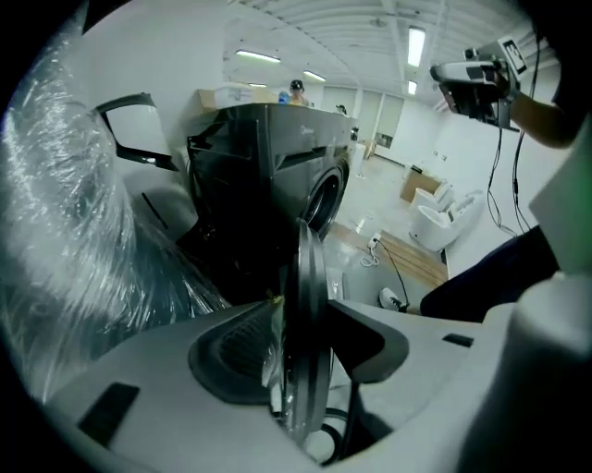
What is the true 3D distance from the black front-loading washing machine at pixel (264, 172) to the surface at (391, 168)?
About 529 centimeters
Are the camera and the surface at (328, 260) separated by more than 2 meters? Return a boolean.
False
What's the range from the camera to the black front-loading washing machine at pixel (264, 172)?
About 25 centimeters
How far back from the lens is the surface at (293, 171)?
About 30 centimeters
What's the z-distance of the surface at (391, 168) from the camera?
About 392 centimeters
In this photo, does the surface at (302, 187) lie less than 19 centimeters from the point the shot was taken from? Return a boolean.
False
